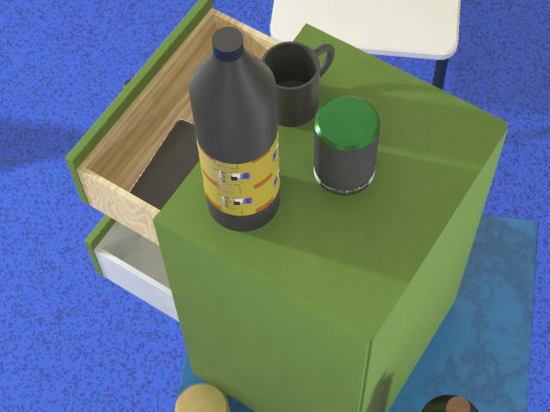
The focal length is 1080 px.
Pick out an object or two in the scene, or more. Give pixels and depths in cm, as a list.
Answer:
- phone (168, 166): 145.3 cm
- can (345, 144): 119.5 cm

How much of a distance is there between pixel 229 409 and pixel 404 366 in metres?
0.292

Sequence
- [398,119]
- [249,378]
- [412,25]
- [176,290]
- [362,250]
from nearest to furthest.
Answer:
1. [362,250]
2. [398,119]
3. [176,290]
4. [249,378]
5. [412,25]

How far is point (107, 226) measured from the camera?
1.596m

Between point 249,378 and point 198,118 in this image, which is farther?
point 249,378

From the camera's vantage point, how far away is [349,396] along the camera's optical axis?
1383 millimetres

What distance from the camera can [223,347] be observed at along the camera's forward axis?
1531mm

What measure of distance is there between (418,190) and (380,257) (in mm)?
102

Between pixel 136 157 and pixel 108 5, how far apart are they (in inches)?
70.56

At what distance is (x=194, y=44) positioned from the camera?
1465 mm

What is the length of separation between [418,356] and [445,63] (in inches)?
39.44

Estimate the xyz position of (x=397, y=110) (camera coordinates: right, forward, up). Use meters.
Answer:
(0.153, 1.347, 0.120)

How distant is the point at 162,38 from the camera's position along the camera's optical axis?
3.097m

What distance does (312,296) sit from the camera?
48.34 inches

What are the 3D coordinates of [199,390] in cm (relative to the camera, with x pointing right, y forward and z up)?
(-11.8, 169.4, -29.1)

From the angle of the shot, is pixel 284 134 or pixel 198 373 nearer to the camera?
pixel 284 134

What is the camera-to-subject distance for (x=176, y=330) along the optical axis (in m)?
2.664

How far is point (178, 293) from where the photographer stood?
1.453 metres
